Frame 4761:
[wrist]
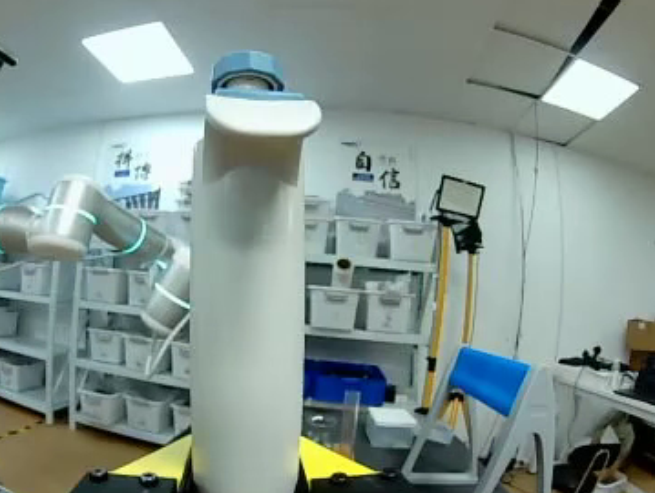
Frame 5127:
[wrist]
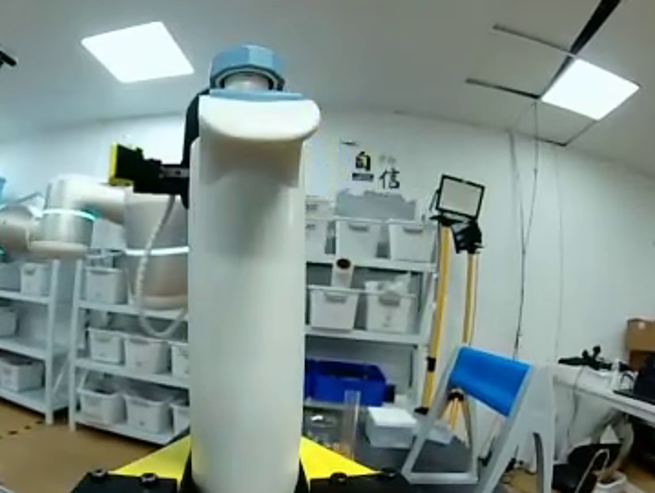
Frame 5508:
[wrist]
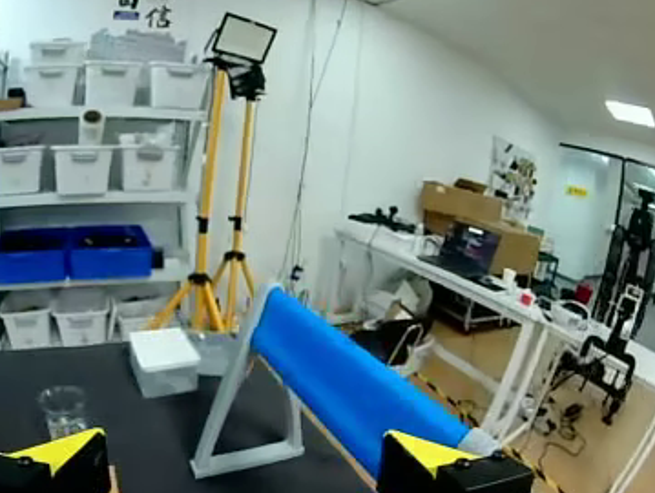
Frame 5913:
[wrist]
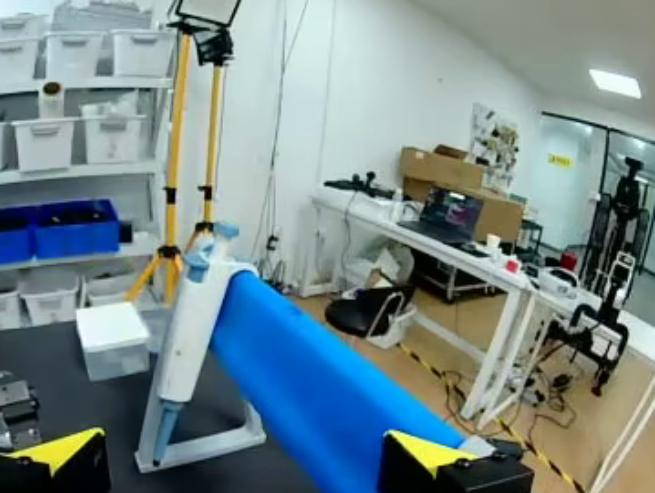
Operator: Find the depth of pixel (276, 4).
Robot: 2.30 metres
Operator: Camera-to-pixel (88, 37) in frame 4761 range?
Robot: 1.86 metres
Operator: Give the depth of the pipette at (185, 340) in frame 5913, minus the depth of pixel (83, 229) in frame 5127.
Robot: -0.45 metres
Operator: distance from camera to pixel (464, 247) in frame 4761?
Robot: 2.40 metres
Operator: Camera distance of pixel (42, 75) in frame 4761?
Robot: 2.15 metres
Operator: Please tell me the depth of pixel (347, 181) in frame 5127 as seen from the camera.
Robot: 2.86 metres
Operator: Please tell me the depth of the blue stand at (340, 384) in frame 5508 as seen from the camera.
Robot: 0.29 metres
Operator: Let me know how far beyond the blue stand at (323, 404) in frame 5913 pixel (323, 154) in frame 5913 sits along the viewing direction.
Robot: 2.70 metres
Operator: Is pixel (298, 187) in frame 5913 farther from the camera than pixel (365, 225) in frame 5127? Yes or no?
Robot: yes
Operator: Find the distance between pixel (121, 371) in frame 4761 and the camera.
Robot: 2.14 metres
